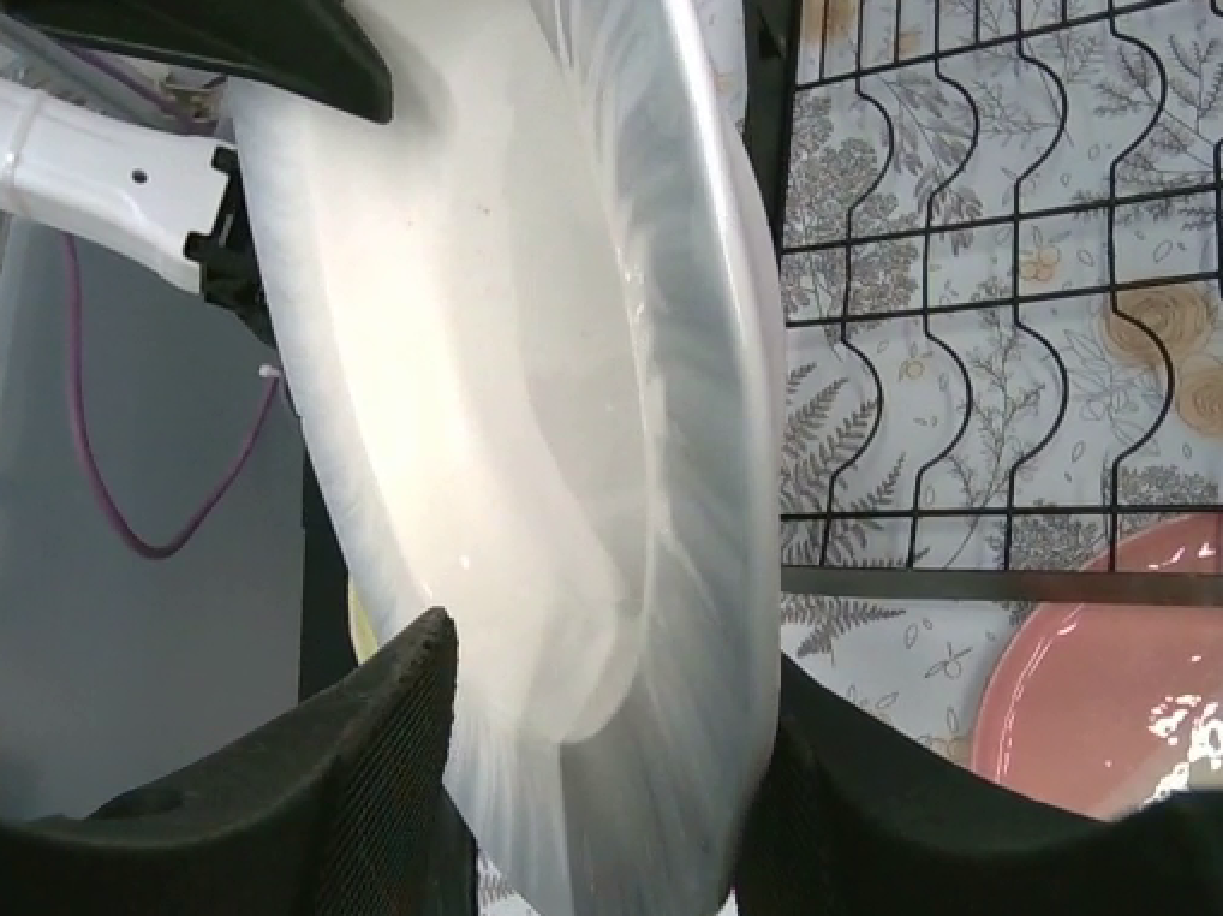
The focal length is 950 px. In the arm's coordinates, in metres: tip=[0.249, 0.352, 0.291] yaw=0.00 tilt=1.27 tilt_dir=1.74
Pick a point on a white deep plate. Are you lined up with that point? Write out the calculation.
White deep plate: at (522, 277)
Going straight down, the gripper lands at: (913, 762)
Gap right in the image ≈ -0.018 m
Gap up in the image ≈ 0.075 m
Image right, in the arm's axes = (cos(yaw), sin(yaw)) = (cos(0.00), sin(0.00)) = (1.000, 0.000)
Image up, in the arm's axes = (-sin(yaw), cos(yaw)) = (0.000, 1.000)
Move = gap right × image right + gap up × image up = -0.018 × (1.000, 0.000) + 0.075 × (0.000, 1.000) = (-0.018, 0.075) m
Target = tip + move = (0.249, 0.352) + (-0.018, 0.075) = (0.231, 0.427) m
Distance to move = √((-0.018)² + 0.075²) = 0.077 m
Lined up (within 0.02 m)? 0.077 ≥ 0.02, so no
